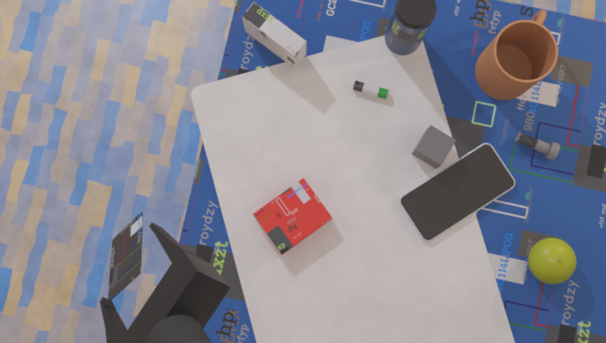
Checking: how far is the battery at (370, 89) from my camera right now? Give it in m. Reply in plain English.
The battery at (370, 89) sits 1.101 m from the camera.

Which one is closer to the lens, the can at (409, 25) or the card at (126, 256), in this image? Reply in plain English.
The can at (409, 25) and the card at (126, 256) differ in depth, and the closer of them is the card.

Find the distance between the mug at (518, 58) and the camera. Give it in m. Reply in plain English.
The z-distance from the camera to the mug at (518, 58) is 1.120 m.

How much is the distance from the battery at (370, 89) to the card at (126, 256)? Give it in m. Reply in plain English.
Taking depth into account, the battery at (370, 89) and the card at (126, 256) are 0.462 m apart.

Tell me the distance from the viewpoint to the surface at (441, 174). Give it in m. Reply in plain English.
From the lens, the surface at (441, 174) is about 1.093 m away.

In terms of distance to the camera, which is greater: the surface at (160, 86) or the surface at (194, 249)? Reply in plain English.
Seen from the camera, of the surface at (160, 86) and the surface at (194, 249) the further one is the surface at (160, 86).

